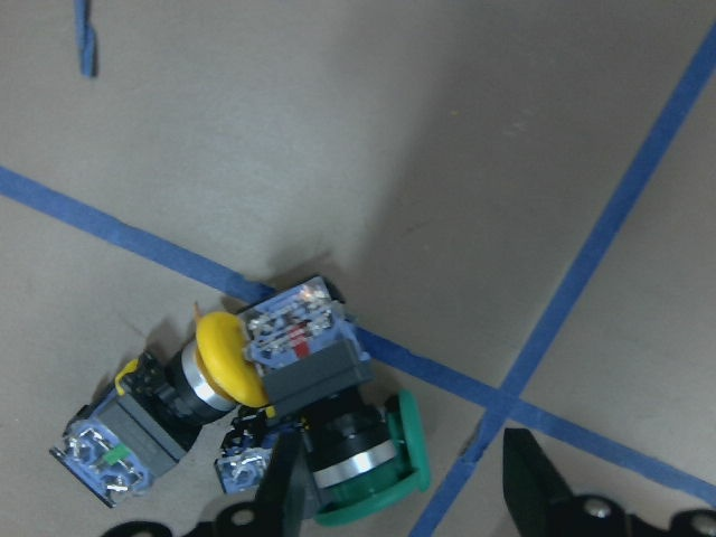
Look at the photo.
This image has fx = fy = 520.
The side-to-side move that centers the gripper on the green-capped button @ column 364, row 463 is 1.1 cm left.
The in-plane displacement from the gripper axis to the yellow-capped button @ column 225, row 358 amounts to 5.9 cm left and 2.6 cm up.
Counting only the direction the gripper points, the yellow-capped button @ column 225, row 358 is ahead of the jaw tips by 1.9 cm.
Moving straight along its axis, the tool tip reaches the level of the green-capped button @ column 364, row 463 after 0.9 cm.
